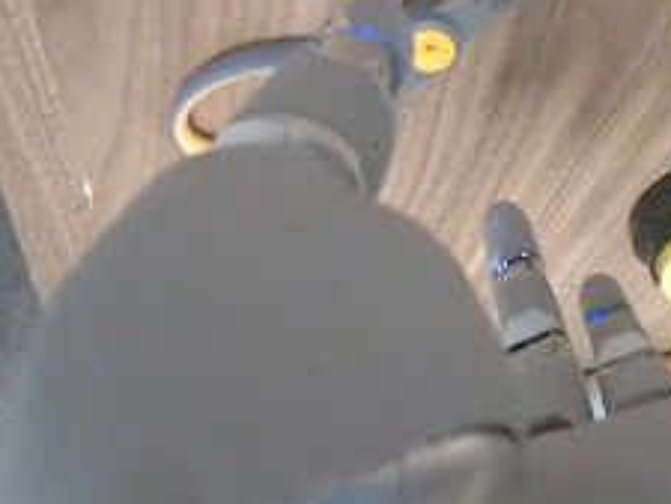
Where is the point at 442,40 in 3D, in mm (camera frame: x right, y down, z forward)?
(36, -62, 207)

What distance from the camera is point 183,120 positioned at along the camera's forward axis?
25.9cm

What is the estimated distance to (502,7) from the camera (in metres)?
0.20

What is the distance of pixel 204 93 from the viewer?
244 millimetres

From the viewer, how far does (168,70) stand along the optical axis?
0.25 m

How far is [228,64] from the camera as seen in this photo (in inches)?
9.39

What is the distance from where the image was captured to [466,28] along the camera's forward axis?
20.7 centimetres

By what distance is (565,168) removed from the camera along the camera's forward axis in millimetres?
273

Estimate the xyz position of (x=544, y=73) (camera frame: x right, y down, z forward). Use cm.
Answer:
(7.8, -6.1, 23.2)

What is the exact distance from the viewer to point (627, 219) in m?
0.30

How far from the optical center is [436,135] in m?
0.27

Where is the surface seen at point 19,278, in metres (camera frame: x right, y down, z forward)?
(-0.387, 0.029, 0.959)
